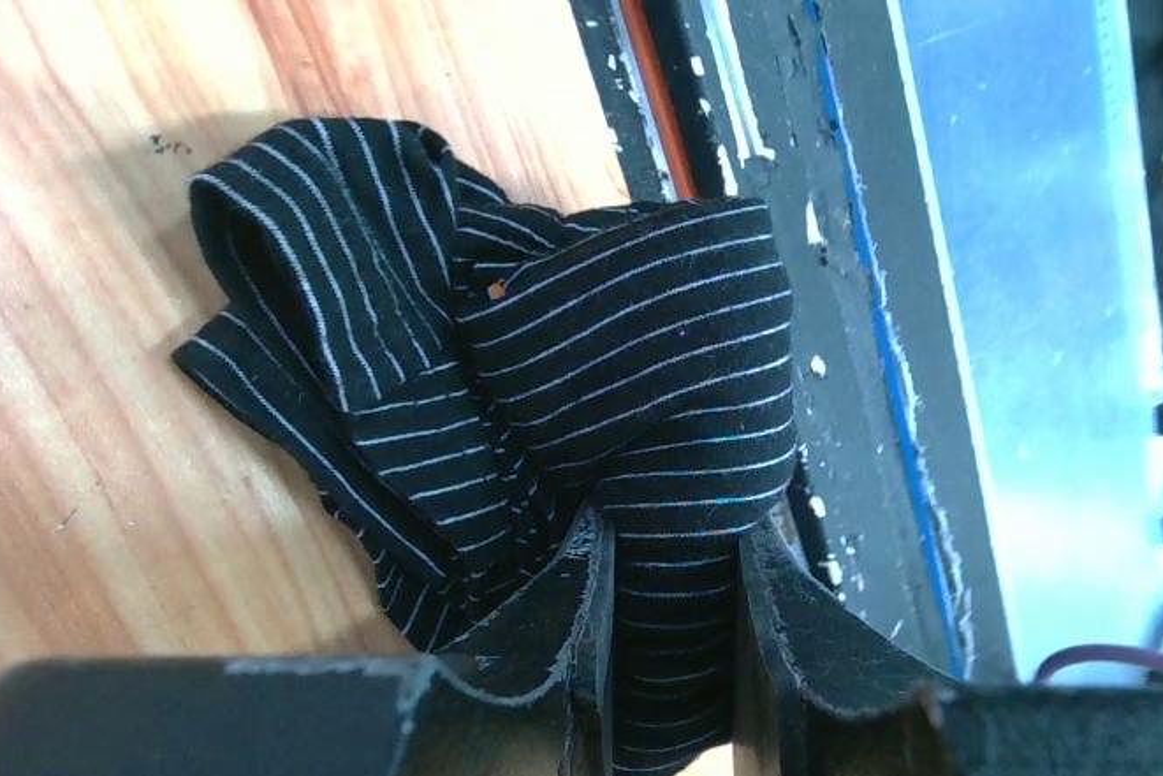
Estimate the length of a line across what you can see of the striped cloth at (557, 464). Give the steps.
Real size ≈ 8.3 cm
Endpoints: (199, 384), (764, 511)
Size in the image = √((764 - 199)² + (511 - 384)²) = 579 px
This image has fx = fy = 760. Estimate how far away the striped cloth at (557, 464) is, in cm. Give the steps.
Depth = focal length · real size / size in the image = 760 · 8.3 / 579 = 10.9 cm
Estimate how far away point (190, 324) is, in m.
0.107
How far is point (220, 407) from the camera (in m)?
0.109
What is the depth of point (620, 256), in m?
0.113
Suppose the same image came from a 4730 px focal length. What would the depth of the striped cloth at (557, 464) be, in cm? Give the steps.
Depth = focal length · real size / size in the image = 4730 · 8.3 / 579 = 67.8 cm
